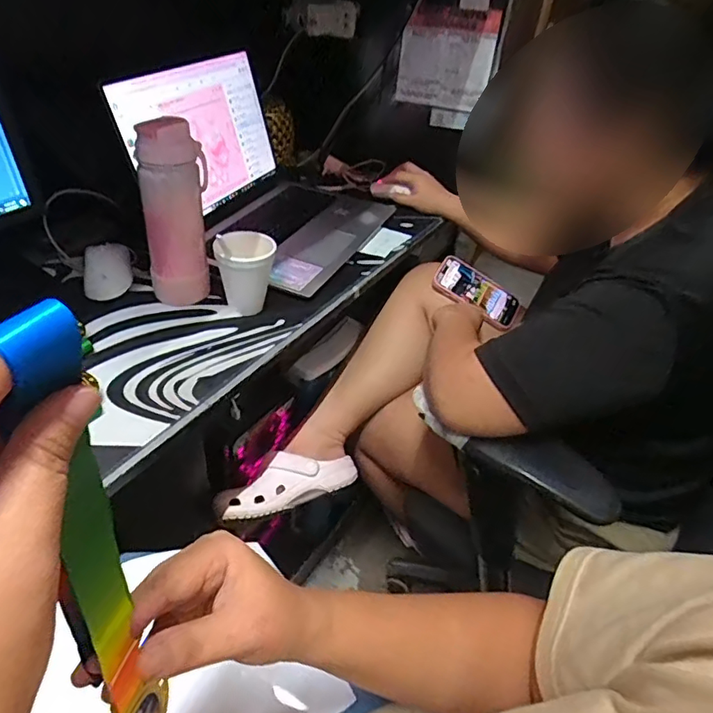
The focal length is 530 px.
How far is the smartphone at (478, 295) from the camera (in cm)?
87.1
